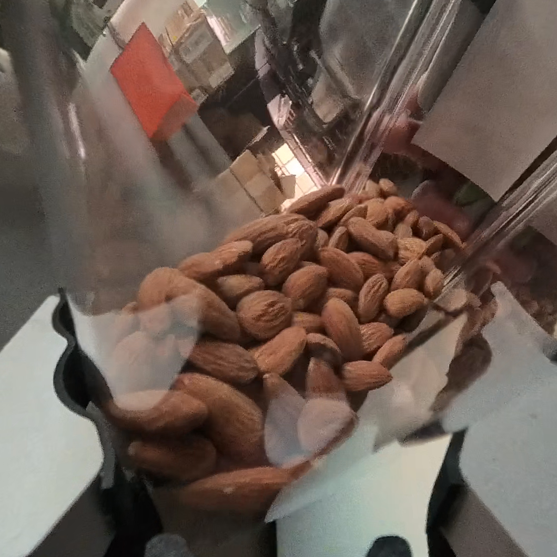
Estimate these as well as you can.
Quick one: depth of pixel (345,428)?
Answer: 81 millimeters
Quick one: depth of pixel (124,371)?
Answer: 87 millimeters
Quick one: depth of pixel (415,190)?
Answer: 76 millimeters
Quick one: depth of pixel (222,8)?
Answer: 65 millimeters
Quick one: depth of pixel (264,458)?
Answer: 85 millimeters
Quick one: depth of pixel (359,387)?
Answer: 81 millimeters
